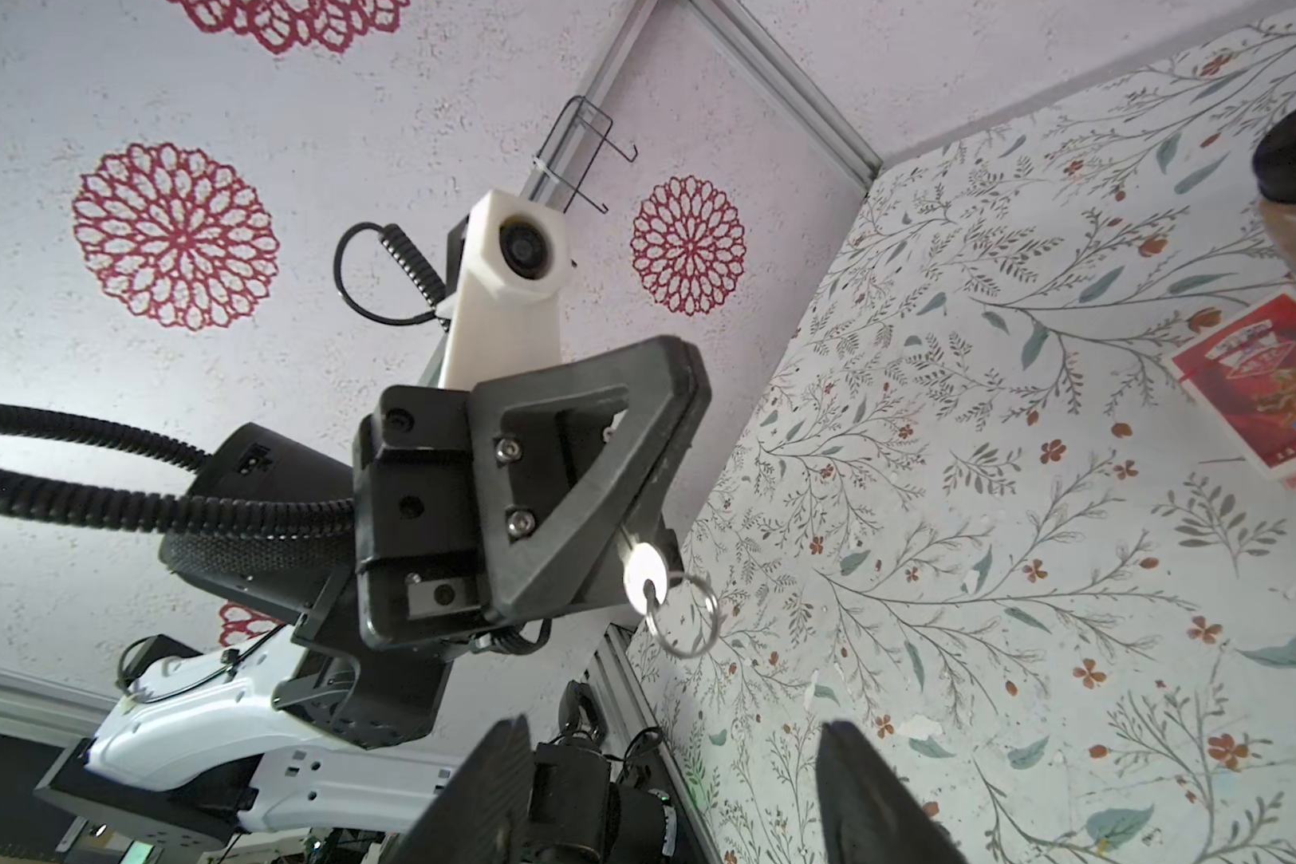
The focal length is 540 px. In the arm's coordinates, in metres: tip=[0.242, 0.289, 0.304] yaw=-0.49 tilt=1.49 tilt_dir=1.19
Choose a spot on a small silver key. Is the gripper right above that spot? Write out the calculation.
Small silver key: at (645, 573)
Going straight down, the gripper lands: below the image
Gap right in the image ≈ -0.018 m
Gap up in the image ≈ 0.054 m
Image right, in the arm's axes = (cos(yaw), sin(yaw)) = (cos(-0.49), sin(-0.49)) = (0.882, -0.471)
Image up, in the arm's axes = (-sin(yaw), cos(yaw)) = (0.471, 0.882)
Move = gap right * image right + gap up * image up = -0.018 * (0.882, -0.471) + 0.054 * (0.471, 0.882) = (0.010, 0.056) m
Goal = tip + move = (0.242, 0.289) + (0.010, 0.056) = (0.252, 0.345) m
Distance to move = sqrt(0.010^2 + 0.056^2) = 0.057 m
Lined up (within 0.02 m)? 0.057 >= 0.02, so no
